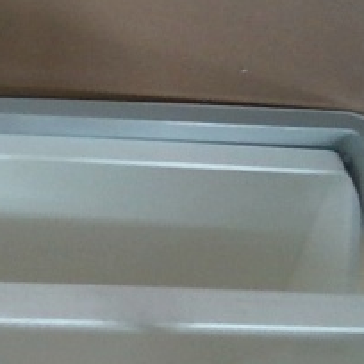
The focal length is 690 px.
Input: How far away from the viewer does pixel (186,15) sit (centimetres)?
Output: 22.2 cm
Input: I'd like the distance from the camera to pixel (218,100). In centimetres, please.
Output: 24.5 cm
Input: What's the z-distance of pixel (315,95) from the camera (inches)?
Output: 9.7 in
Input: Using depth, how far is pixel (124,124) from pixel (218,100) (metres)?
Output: 0.037 m
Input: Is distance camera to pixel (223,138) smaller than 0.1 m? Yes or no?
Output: no
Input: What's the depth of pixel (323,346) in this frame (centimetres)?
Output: 18.4 cm
